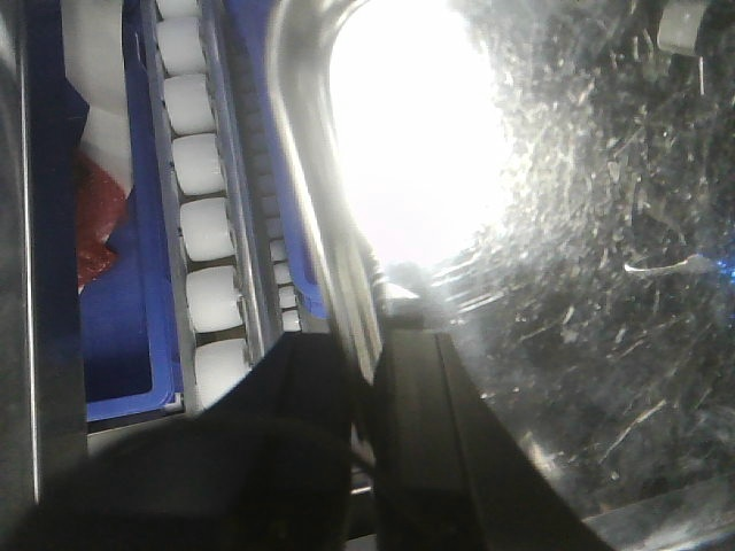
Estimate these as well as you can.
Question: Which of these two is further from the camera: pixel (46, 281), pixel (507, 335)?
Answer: pixel (46, 281)

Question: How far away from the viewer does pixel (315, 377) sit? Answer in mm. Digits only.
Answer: 100

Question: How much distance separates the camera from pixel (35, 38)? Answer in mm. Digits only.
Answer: 277

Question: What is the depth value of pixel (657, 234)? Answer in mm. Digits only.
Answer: 181

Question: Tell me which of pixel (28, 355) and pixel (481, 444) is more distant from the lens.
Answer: pixel (28, 355)

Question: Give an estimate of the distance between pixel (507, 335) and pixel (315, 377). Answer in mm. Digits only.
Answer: 97

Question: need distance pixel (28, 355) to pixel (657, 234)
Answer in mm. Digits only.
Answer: 243

